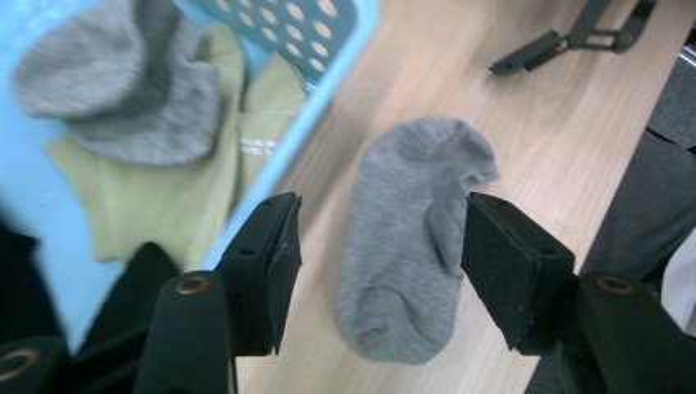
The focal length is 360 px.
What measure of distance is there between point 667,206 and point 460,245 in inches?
10.42

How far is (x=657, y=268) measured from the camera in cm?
32.7

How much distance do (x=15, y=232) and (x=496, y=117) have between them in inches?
10.90

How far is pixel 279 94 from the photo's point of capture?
0.19 m

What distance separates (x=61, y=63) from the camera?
0.557 feet

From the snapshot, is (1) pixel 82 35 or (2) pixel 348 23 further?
(1) pixel 82 35

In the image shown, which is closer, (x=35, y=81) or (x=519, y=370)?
(x=35, y=81)

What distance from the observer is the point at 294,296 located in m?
0.20

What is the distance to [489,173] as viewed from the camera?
8.16 inches

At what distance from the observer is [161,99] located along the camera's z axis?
0.573 feet

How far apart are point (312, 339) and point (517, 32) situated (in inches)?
9.38

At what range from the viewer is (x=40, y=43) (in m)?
0.17

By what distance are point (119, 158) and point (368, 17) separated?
0.417 ft

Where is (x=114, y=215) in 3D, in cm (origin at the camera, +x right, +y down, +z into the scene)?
(-12.1, 1.0, 18.3)

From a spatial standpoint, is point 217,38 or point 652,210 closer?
point 217,38

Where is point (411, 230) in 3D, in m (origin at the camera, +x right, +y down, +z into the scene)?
(0.035, 0.019, 0.200)

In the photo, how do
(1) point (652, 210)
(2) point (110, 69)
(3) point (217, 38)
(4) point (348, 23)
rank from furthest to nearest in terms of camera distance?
(1) point (652, 210) > (3) point (217, 38) > (2) point (110, 69) > (4) point (348, 23)

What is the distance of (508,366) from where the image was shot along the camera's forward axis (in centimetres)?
21.4

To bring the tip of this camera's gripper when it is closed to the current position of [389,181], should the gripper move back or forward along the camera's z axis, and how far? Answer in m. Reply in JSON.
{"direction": "forward", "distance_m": 0.089}

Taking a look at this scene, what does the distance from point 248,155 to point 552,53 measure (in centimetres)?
18.3

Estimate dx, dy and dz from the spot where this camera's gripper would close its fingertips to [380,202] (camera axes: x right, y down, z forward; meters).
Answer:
(0.008, -0.004, 0.086)

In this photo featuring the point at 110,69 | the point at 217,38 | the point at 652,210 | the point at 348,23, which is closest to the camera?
the point at 348,23

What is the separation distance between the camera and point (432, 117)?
22.5cm

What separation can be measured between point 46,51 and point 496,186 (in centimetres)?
25.2

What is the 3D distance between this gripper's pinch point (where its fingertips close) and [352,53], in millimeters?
64

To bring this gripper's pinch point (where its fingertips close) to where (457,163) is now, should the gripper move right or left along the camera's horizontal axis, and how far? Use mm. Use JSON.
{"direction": "right", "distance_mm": 53}

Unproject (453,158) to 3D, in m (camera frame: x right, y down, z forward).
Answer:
(0.061, -0.022, 0.205)
